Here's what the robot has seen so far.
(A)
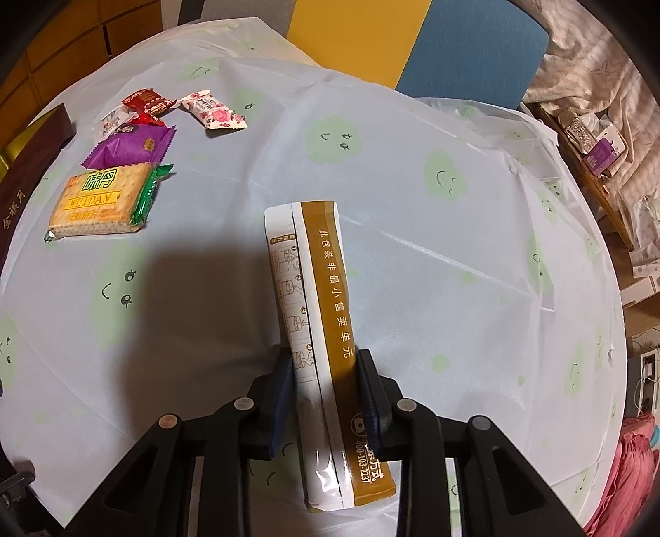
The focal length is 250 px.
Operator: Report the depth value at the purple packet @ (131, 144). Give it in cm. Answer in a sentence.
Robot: The camera's distance to the purple packet @ (131, 144) comes out to 11.7 cm.
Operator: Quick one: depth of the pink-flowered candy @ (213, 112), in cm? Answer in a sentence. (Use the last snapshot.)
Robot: The distance between the lens and the pink-flowered candy @ (213, 112) is 15.4 cm.
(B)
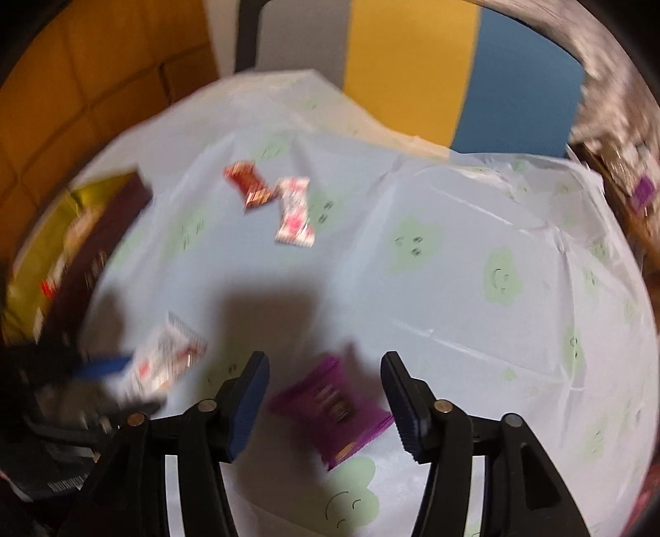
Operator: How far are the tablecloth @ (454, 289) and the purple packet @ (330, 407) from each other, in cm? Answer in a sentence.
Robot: The segment joining the tablecloth @ (454, 289) and the purple packet @ (330, 407) has a length of 14.1 cm.
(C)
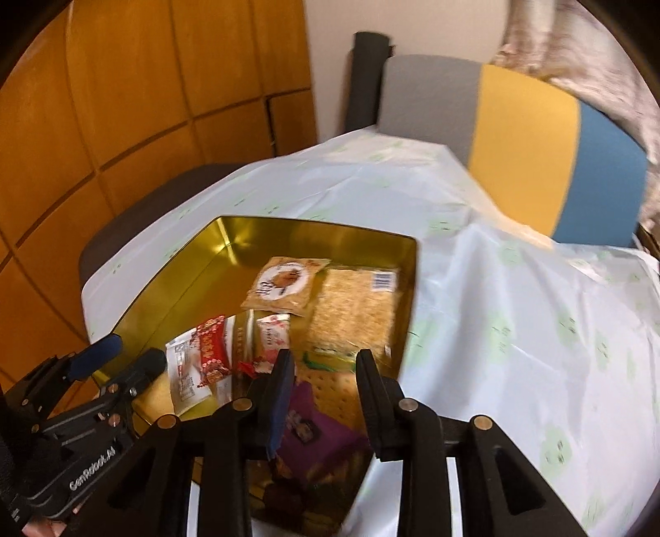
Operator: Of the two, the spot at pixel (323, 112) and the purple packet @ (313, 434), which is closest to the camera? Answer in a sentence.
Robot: Of the spot at pixel (323, 112) and the purple packet @ (313, 434), the one in front from the camera's view is the purple packet @ (313, 434).
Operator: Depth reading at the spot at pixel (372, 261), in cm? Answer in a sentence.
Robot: From the viewpoint of this photo, the spot at pixel (372, 261) is 27.9 cm away.
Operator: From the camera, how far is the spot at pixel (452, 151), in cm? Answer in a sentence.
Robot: Looking through the camera, the spot at pixel (452, 151) is about 70.9 cm away.
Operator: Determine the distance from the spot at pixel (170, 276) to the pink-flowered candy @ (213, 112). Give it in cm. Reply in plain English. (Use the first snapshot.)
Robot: Straight-line distance, the spot at pixel (170, 276) to the pink-flowered candy @ (213, 112): 14.0 cm.
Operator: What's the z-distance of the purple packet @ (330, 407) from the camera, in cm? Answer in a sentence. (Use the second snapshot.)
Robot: The depth of the purple packet @ (330, 407) is 14.1 cm.
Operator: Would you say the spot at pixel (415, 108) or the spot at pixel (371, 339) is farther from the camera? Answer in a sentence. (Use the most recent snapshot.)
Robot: Between the spot at pixel (415, 108) and the spot at pixel (371, 339), the object deeper in the scene is the spot at pixel (415, 108).
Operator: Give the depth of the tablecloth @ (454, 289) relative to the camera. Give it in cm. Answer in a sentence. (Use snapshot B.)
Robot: The tablecloth @ (454, 289) is at a depth of 19.8 cm.
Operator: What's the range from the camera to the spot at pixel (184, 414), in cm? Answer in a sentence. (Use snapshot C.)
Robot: The range from the camera to the spot at pixel (184, 414) is 18.4 cm.
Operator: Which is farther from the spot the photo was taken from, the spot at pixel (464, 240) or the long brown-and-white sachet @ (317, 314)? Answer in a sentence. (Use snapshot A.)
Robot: Between the spot at pixel (464, 240) and the long brown-and-white sachet @ (317, 314), the object deeper in the scene is the spot at pixel (464, 240).
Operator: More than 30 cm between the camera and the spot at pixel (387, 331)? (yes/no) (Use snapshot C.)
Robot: no
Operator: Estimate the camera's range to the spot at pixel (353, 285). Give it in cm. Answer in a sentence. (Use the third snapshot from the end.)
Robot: The depth of the spot at pixel (353, 285) is 13.7 cm.
